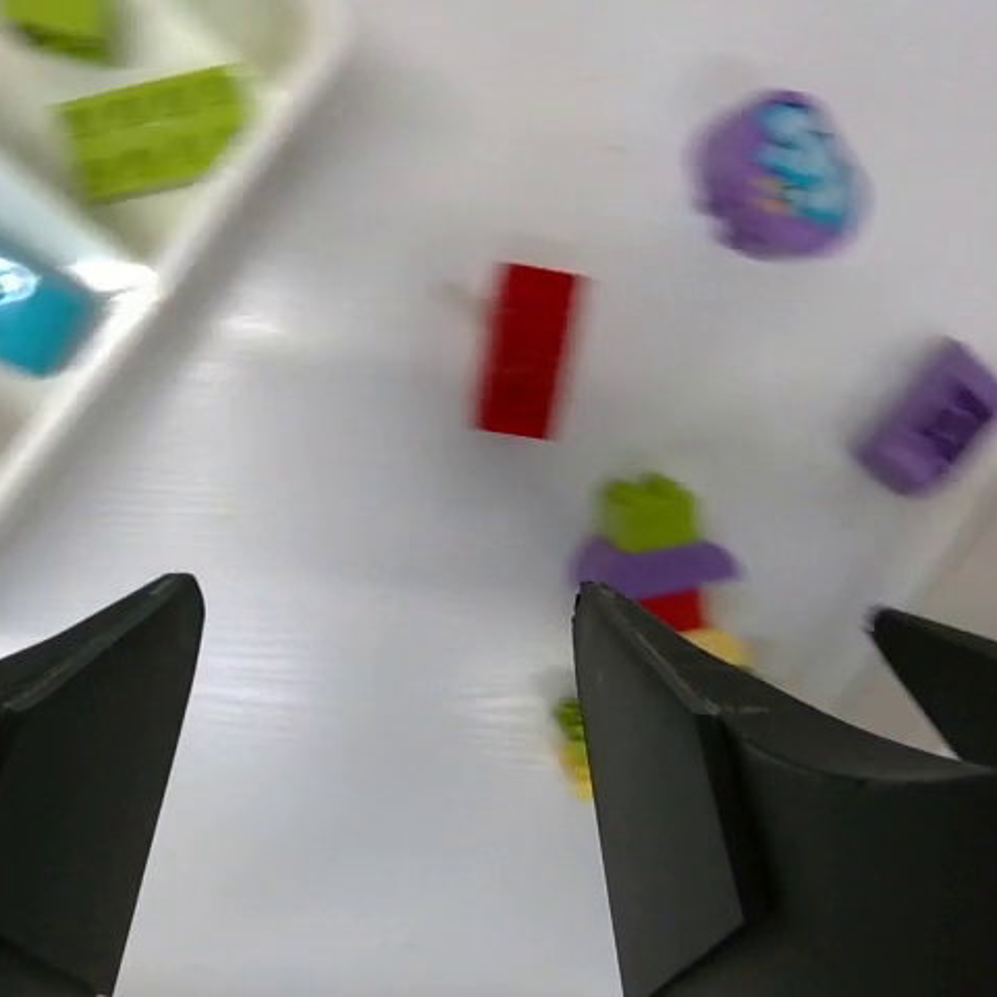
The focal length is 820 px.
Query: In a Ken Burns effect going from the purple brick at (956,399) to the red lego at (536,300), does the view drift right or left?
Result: left
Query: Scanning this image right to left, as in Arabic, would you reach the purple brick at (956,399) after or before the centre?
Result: before
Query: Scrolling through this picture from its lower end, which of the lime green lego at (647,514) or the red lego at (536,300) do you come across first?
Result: the lime green lego
